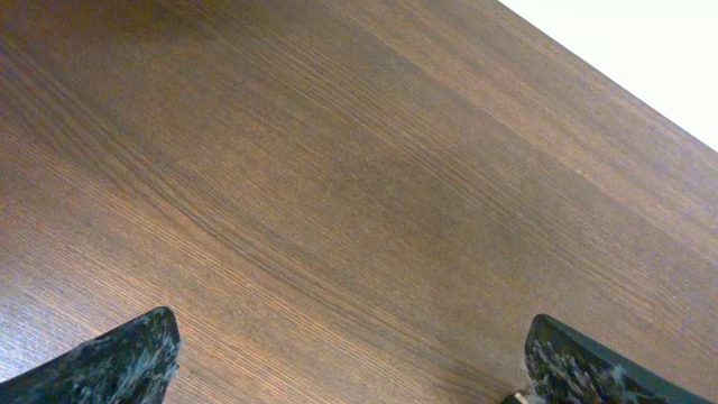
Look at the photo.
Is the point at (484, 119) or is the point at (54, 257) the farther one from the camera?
The point at (484, 119)
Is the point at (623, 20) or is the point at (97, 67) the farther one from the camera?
The point at (623, 20)
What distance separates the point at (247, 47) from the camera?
Around 0.365 metres
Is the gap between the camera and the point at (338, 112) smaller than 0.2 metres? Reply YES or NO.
NO
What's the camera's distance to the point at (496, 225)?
Around 0.377 metres
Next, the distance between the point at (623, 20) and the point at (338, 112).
Around 0.326 metres
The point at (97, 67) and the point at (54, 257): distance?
Around 0.172 metres
